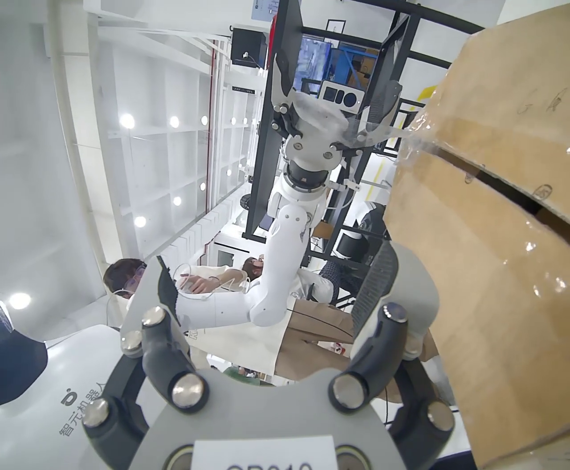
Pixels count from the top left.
Input: Pixel (266, 164) or pixel (364, 346): which one is farther away from the camera?
Output: pixel (266, 164)
Input: Pixel (286, 34) or pixel (50, 396): which one is farther away from the camera?
Output: pixel (286, 34)
Input: Pixel (470, 155) or pixel (372, 381): which one is farther away from the camera?
Output: pixel (470, 155)
Input: What distance separates pixel (372, 367) from the camera?
Output: 6.2cm
Input: Checking: how far is pixel (372, 381) from pixel (372, 367)?
Output: 0.4cm
